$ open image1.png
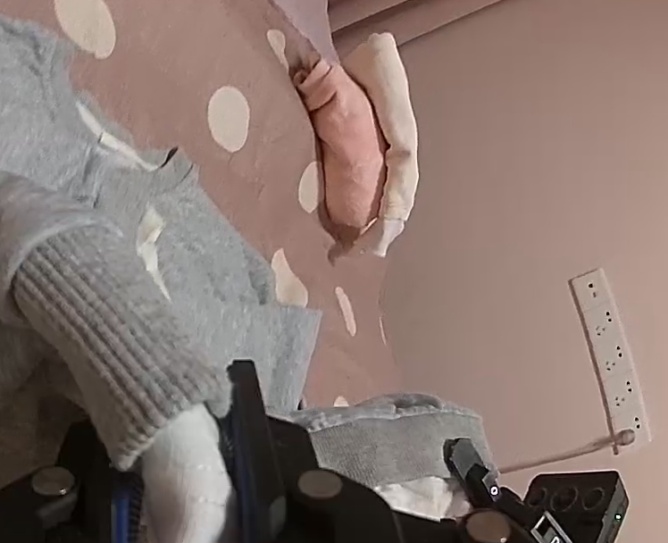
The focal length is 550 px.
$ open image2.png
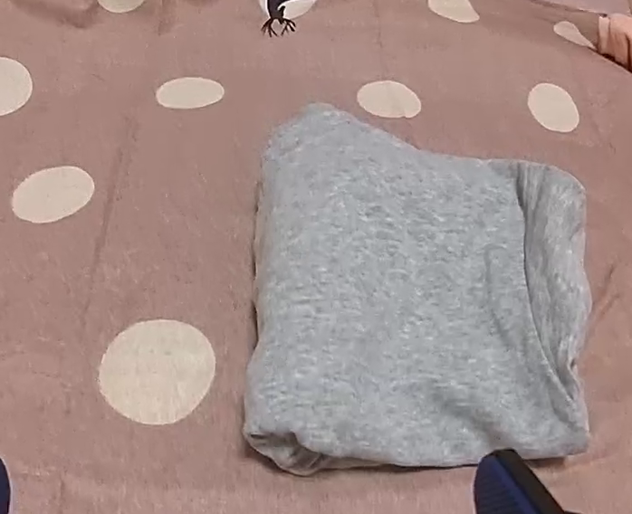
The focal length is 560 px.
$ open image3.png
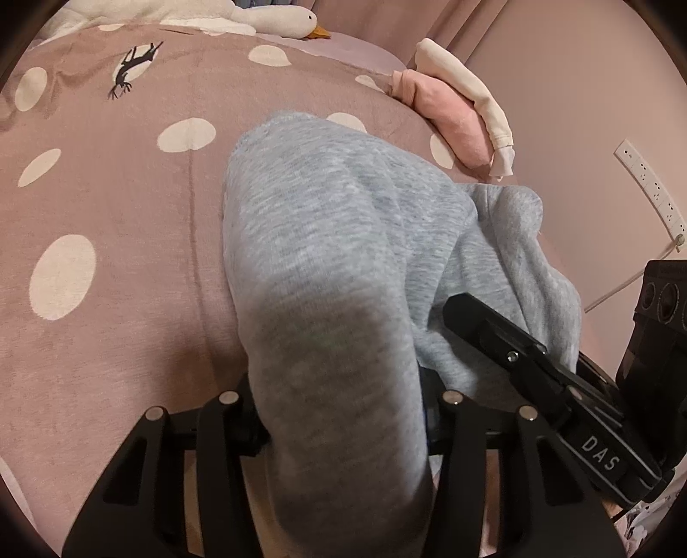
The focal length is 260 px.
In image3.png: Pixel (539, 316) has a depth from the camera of 0.112 meters.
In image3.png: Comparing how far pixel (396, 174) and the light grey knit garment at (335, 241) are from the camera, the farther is pixel (396, 174).
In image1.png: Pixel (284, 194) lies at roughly 0.601 meters from the camera.
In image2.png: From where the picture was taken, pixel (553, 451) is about 0.252 meters away.
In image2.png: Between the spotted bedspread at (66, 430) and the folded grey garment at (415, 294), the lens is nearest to the spotted bedspread.
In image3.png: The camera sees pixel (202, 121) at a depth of 0.207 meters.
